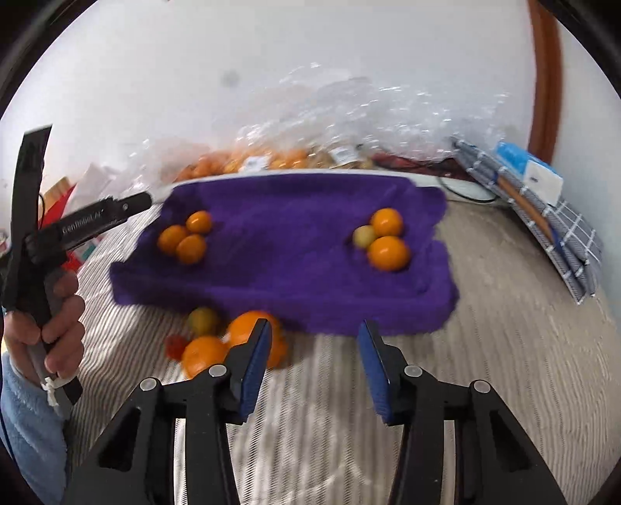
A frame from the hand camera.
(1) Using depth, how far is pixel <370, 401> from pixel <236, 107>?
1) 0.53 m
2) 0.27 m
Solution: 1)
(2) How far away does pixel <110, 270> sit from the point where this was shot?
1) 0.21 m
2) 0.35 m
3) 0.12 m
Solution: 1)
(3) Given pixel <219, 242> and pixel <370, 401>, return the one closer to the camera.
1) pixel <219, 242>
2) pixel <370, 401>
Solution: 2)
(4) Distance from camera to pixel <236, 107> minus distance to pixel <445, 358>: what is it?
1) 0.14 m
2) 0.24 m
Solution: 2)
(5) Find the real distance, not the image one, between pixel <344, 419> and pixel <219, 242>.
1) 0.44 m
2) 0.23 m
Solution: 2)
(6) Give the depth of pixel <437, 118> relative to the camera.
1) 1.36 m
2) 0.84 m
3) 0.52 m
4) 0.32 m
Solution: 4)
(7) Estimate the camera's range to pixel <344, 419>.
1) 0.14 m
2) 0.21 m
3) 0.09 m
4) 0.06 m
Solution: 1)
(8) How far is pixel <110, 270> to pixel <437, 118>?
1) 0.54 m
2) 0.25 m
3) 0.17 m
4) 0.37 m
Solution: 1)
